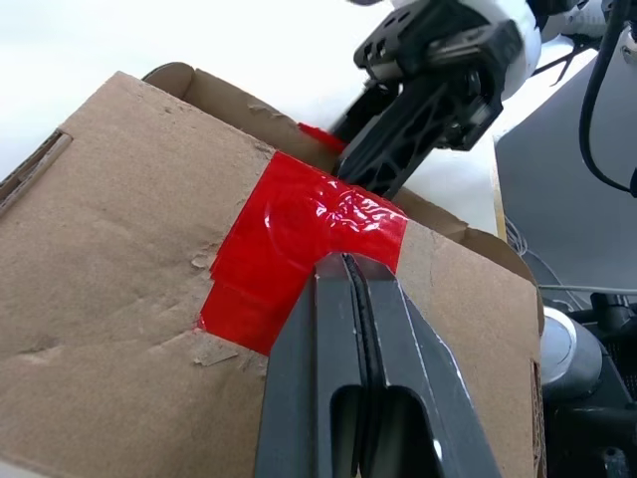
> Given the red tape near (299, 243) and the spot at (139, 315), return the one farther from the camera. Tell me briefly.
Farther: the red tape near (299, 243)
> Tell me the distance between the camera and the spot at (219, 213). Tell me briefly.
I'd say 11 cm.
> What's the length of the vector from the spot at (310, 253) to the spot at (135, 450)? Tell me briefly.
Best guess: 6 cm.
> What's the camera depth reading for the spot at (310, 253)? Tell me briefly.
11 cm from the camera.
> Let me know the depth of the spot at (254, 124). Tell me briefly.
About 16 cm from the camera.
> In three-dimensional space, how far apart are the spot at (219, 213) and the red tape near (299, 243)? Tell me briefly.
It's about 2 cm.
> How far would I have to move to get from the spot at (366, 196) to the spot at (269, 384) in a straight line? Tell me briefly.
About 8 cm.
